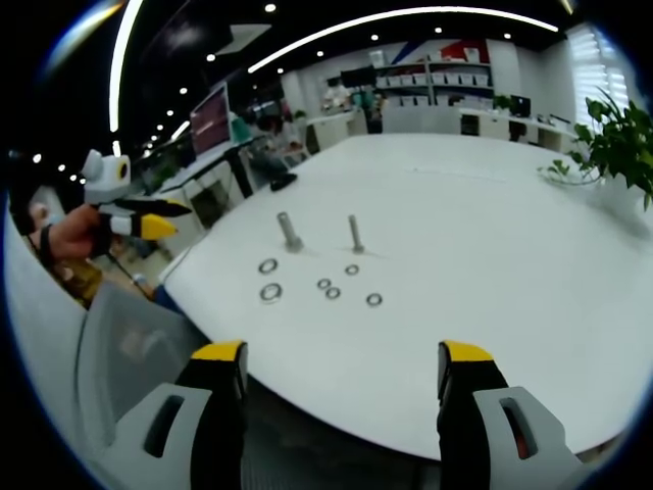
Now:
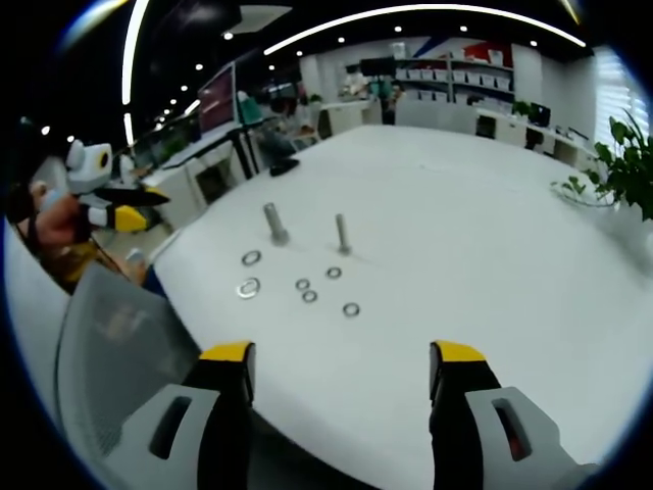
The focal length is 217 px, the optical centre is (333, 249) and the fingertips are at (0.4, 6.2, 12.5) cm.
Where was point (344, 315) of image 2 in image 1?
[368, 306]
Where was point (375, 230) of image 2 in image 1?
[384, 229]
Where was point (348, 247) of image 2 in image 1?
[361, 246]
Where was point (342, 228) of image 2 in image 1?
[355, 228]
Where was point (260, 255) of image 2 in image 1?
[277, 263]
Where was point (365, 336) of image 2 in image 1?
[390, 325]
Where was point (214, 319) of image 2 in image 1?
[239, 326]
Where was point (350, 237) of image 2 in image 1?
[361, 237]
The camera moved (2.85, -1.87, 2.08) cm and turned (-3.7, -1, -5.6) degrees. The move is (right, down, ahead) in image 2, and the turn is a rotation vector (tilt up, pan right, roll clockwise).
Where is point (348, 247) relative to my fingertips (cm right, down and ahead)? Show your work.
Same point in image 1: (361, 246)
Lens distortion: small
Without the rotation = (361, 246) rotated by (3.7, 1, 5.6) degrees = (366, 235)
Parallax in x = 366 − 348 = 18 px
Pixels from centre = 366 − 333 = 33 px
Depth = (focal length × move right − pixels from centre × move ahead) ÷ parallax = (217 × 2.85 − 33 × 2.08) ÷ 18 = (618.45 − 68.64) ÷ 18 = 549.81 ÷ 18 = 30.5 cm
Right of the camera = (x − centre x) × depth ÷ focal length = (348 − 333) × 30.5 ÷ 217 = 2.1 cm
Down from the camera = (y − centre y) × depth ÷ focal length = (247 − 249) × 30.5 ÷ 217 = -0.3 cm
Offset = (right, down, depth) − fingertips = (2.1, -0.3, 30.5) − (0.4, 6.2, 12.5) = (1.7, -6.5, 18.0) cm
Between the fingers? no
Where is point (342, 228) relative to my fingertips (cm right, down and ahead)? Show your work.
Same point in image 1: (355, 228)
Lens distortion: small
Without the rotation = (355, 228) rotated by (3.7, 1, 5.6) degrees = (362, 216)
Parallax in x = 362 − 342 = 20 px
Pixels from centre = 362 − 333 = 29 px
Depth = (focal length × move right − pixels from centre × move ahead) ÷ parallax = (217 × 2.85 − 29 × 2.08) ÷ 20 = (618.45 − 60.32) ÷ 20 = 558.13 ÷ 20 = 27.9 cm
Right of the camera = (x − centre x) × depth ÷ focal length = (342 − 333) × 27.9 ÷ 217 = 1.2 cm
Down from the camera = (y − centre y) × depth ÷ focal length = (228 − 249) × 27.9 ÷ 217 = -2.7 cm
Offset = (right, down, depth) − fingertips = (1.2, -2.7, 27.9) − (0.4, 6.2, 12.5) = (0.8, -8.9, 15.4) cm
Between the fingers? no
